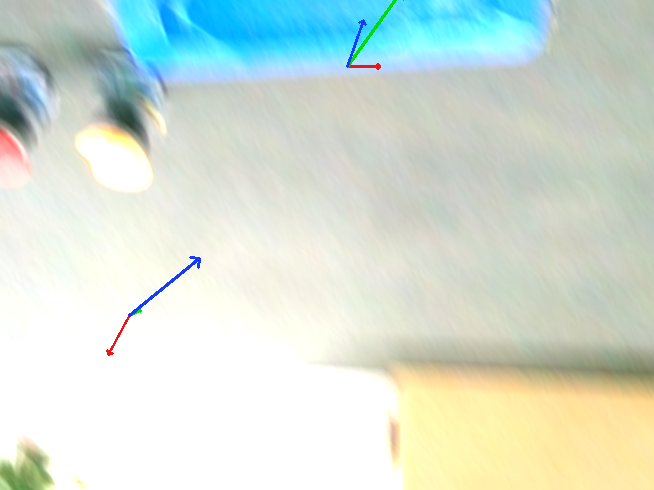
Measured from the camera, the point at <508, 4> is 7.5 cm away.
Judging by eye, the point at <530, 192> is 67.5 cm from the camera.
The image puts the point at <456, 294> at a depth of 89.4 cm.
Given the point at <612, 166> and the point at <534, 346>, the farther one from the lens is the point at <534, 346>.
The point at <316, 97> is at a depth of 56.9 cm.
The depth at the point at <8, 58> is 55.0 cm.
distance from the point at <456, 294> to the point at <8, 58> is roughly 54.5 cm
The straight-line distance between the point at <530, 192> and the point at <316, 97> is 22.9 cm.
